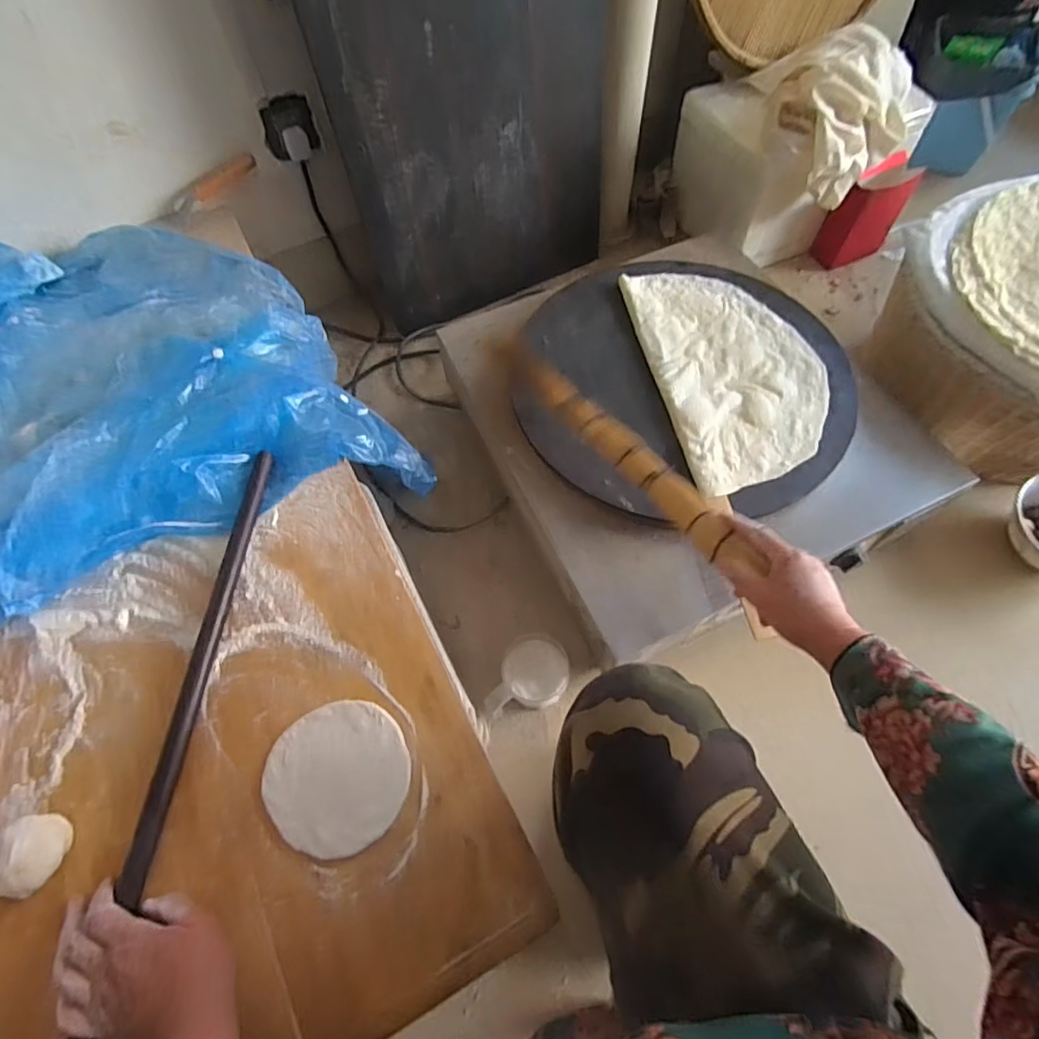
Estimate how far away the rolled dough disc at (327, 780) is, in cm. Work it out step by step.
Opposite edges: (336, 701), (336, 861)
Actual size ≈ 15.0 cm
Apparent size = 861 - 701 = 160 px
Focal length ≈ 550 px
Depth = focal length × actual size / apparent size = 550 × 15.0 / 160 = 51.6 cm
